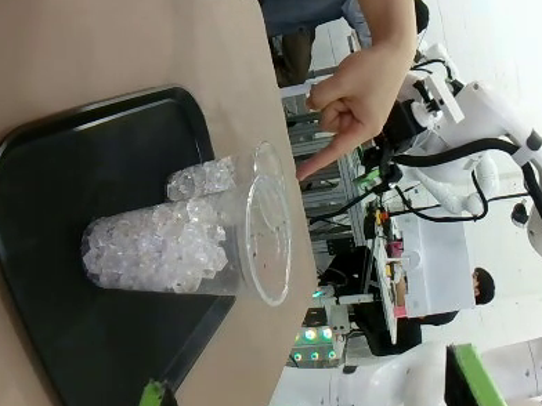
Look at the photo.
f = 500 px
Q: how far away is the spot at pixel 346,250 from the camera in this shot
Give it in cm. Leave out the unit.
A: 295.2
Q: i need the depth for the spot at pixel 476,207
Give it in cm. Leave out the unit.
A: 238.7
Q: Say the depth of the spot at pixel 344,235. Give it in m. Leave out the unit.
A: 2.818
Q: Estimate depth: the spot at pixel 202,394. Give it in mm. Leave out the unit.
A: 529
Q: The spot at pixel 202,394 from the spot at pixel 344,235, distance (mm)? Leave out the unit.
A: 2343
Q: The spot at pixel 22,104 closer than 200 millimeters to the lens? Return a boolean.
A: False
